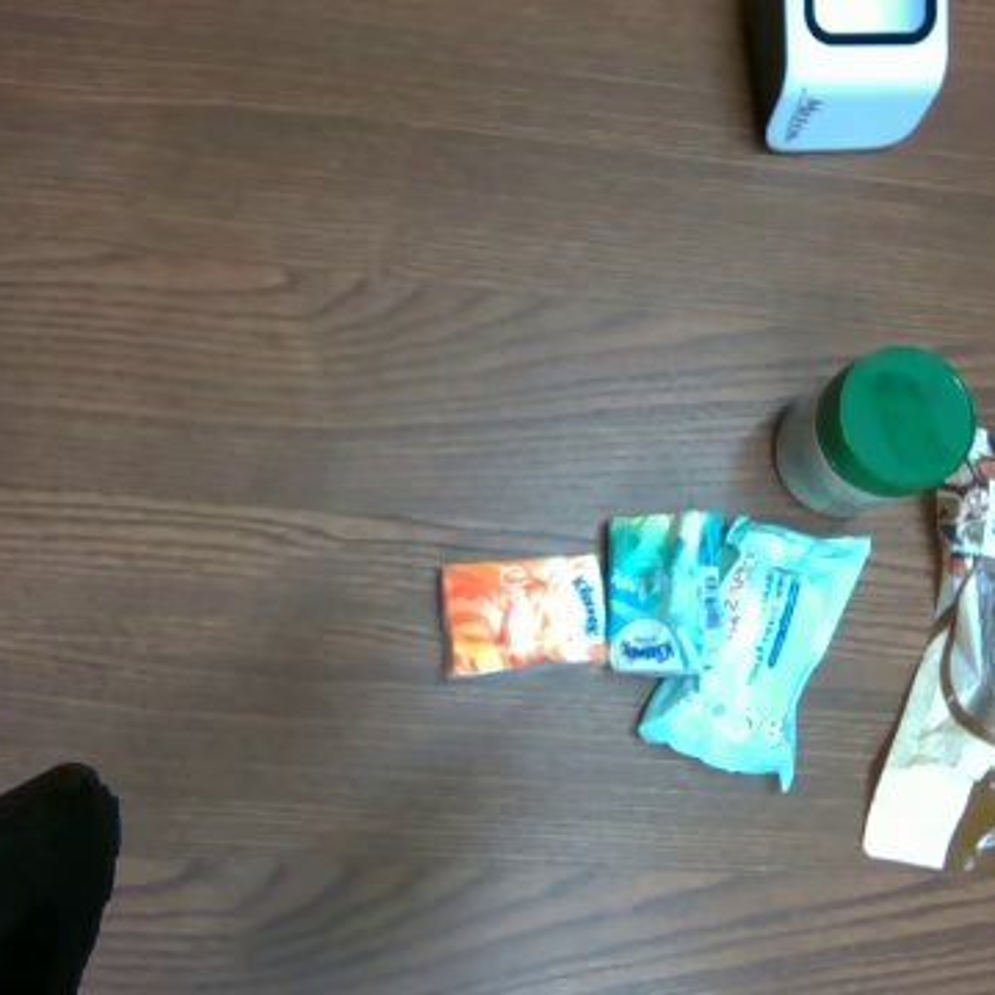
Pushing the jar leftward: does that bring it nearer the image centre?
Answer:
Yes.
Starting from the middle of the photo, should the arm slide left or right to touch the jar?
Answer:
Right.
If objects in the photo were listed from top to bottom, which of the orange packet seen at [523, 606] or the jar would come later?
Answer:
The orange packet.
